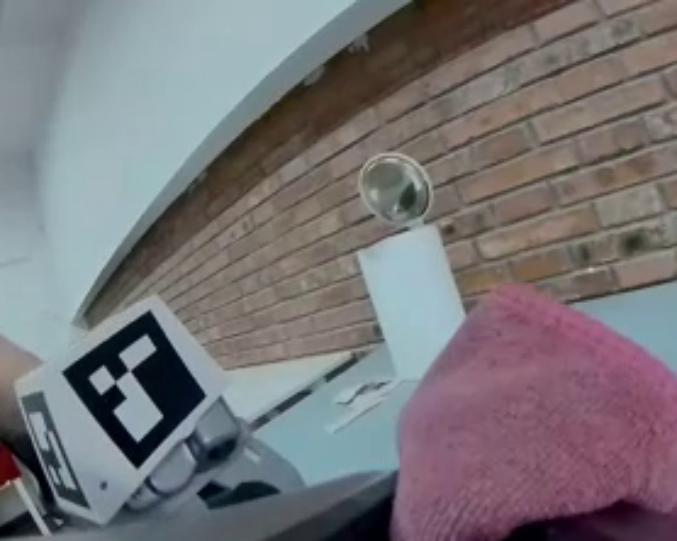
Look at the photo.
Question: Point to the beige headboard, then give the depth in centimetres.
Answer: I'd need a view that shows the beige headboard, and this one doesn't.

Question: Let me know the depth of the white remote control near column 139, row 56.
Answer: I'd need a view that shows the white remote control, and this one doesn't.

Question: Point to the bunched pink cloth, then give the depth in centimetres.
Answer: column 544, row 408, 7.2cm

